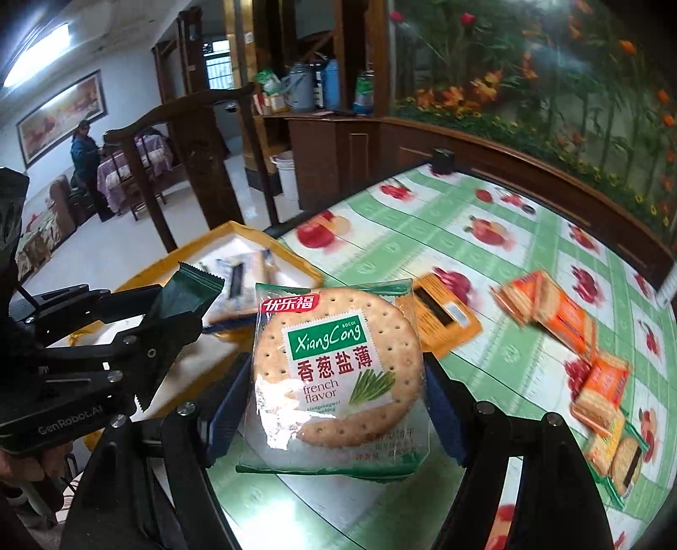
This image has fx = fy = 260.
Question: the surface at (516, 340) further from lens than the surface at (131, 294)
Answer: yes

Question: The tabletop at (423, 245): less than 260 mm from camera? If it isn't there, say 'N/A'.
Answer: no

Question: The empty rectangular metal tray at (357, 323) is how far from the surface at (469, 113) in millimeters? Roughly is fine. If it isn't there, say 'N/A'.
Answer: N/A

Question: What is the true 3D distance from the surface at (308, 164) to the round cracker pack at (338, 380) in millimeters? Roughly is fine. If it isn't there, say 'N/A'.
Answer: 1684 mm

